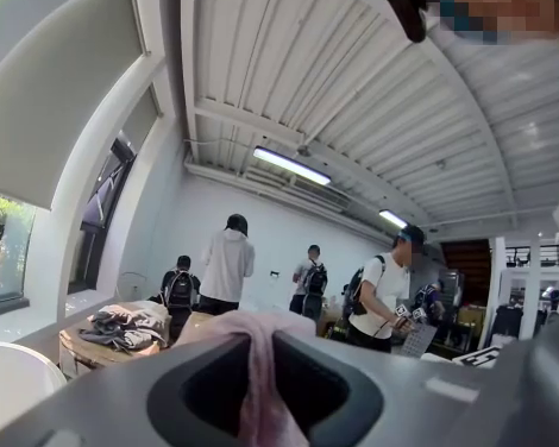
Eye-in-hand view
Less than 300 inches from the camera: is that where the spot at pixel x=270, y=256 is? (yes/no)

yes

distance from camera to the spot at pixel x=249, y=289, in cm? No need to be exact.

319

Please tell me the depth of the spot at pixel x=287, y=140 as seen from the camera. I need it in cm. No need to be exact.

218

